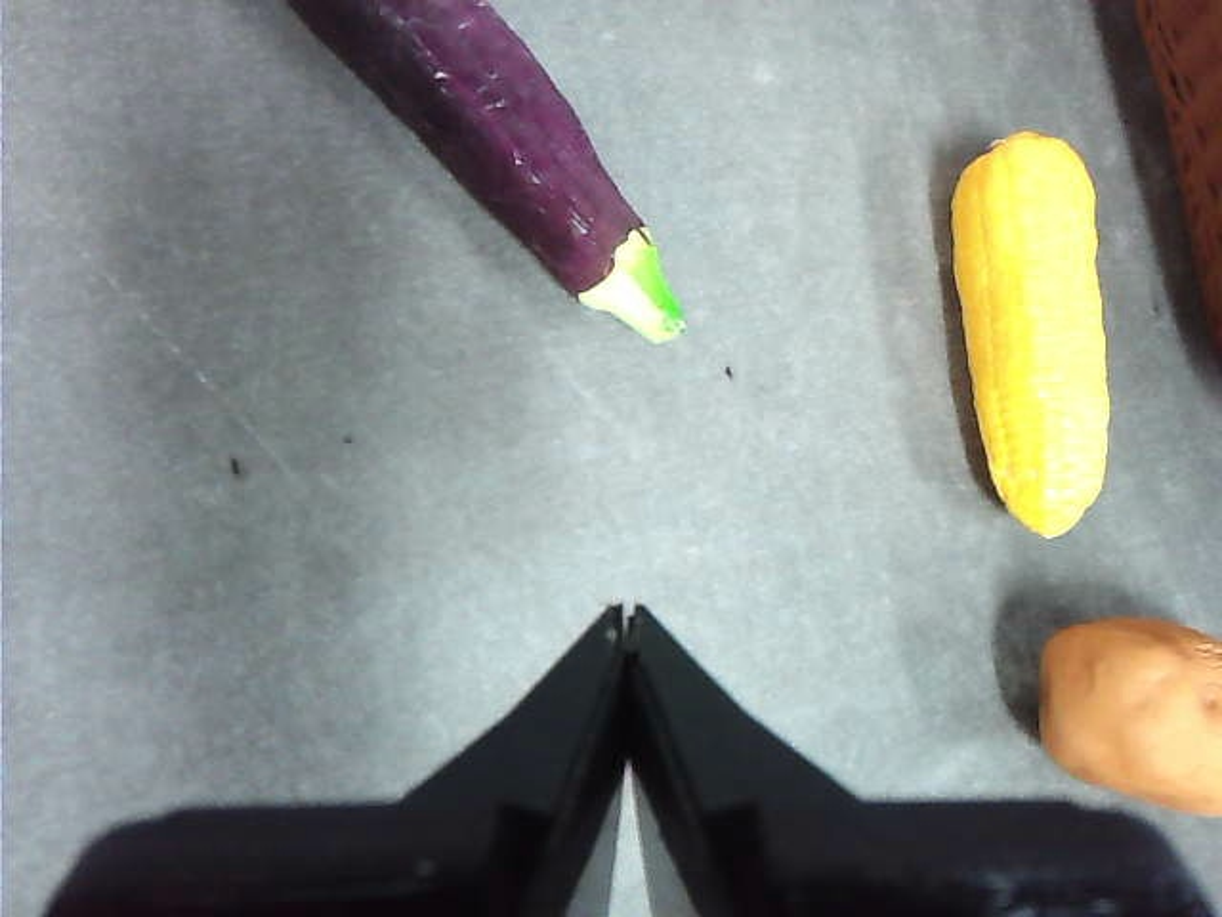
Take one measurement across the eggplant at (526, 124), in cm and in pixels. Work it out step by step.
True size ≈ 3.7 cm
Edges: (464, 186), (561, 91)
Size in pixels = √((561 - 464)² + (186 - 91)²) = 136 px
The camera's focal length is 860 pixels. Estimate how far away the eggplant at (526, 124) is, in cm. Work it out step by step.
Depth = focal length · true size / size in pixels = 860 · 3.7 / 136 = 23.4 cm
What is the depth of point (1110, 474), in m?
0.321
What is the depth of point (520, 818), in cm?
6.4
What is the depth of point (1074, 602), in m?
0.308
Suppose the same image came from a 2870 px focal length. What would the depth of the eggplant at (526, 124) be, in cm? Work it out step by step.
Depth = focal length · true size / size in pixels = 2870 · 3.7 / 136 = 78.1 cm
